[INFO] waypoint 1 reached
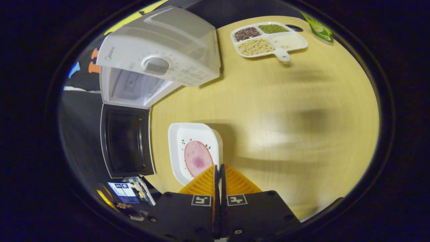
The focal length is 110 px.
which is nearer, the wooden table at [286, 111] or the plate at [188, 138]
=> wooden table
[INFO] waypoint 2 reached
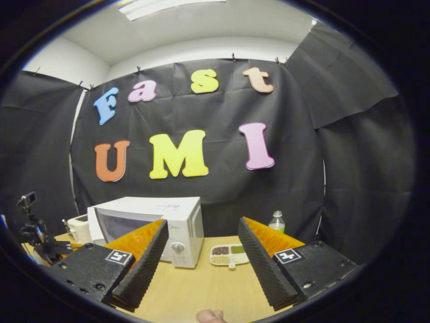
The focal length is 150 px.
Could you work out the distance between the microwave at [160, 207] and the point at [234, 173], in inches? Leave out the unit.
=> 16.9
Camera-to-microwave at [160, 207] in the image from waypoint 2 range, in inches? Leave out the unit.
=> 18.9
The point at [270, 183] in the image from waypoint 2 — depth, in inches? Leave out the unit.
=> 29.2
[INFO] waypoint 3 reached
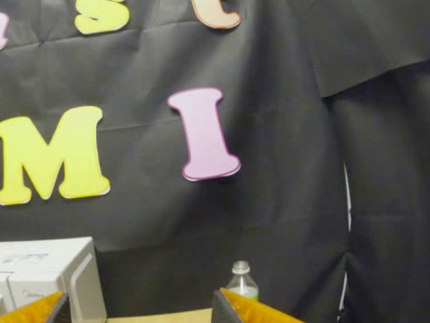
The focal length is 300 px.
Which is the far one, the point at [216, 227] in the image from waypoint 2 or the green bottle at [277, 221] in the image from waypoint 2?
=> point at [216, 227] in the image from waypoint 2
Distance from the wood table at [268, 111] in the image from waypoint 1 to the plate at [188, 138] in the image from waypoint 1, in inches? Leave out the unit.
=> 6.6
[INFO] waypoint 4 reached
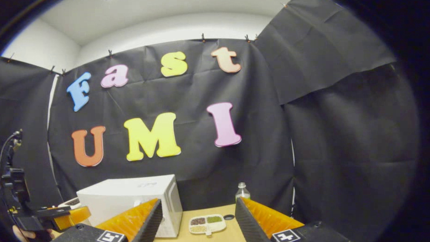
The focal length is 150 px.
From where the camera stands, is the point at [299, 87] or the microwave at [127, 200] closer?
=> microwave at [127, 200]
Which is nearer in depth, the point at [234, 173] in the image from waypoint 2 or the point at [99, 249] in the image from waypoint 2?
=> point at [99, 249] in the image from waypoint 2
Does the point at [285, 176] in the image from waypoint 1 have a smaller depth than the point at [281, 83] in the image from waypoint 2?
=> Yep.
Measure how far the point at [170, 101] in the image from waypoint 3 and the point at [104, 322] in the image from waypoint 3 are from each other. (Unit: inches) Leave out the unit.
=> 27.4
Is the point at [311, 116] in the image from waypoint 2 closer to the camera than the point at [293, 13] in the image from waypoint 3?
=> Yep.
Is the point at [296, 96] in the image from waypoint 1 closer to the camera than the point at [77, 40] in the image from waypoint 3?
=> Yep.
